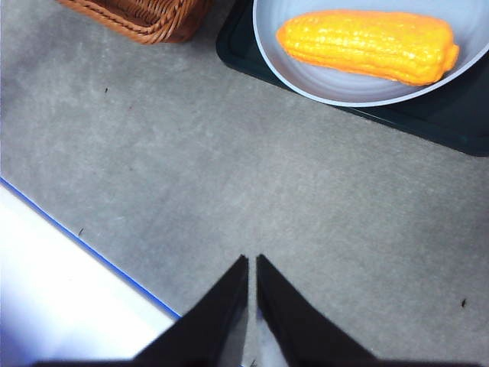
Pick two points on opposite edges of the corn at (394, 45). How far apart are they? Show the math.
Actual size ~ 13.1 cm
Endpoints: (284, 23), (456, 58)
Apparent size = sqrt((456 - 284)**2 + (58 - 23)**2) = 176 px
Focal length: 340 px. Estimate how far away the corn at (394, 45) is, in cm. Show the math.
Distance from the camera = focal length * actual size / apparent size = 340 * 13.1 / 176 = 25.3 cm
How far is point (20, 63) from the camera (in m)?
0.460
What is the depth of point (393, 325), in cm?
24.8
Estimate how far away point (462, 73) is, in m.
0.238
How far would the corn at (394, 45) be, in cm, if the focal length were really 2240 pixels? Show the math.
Distance from the camera = focal length * actual size / apparent size = 2240 * 13.1 / 176 = 166.7 cm
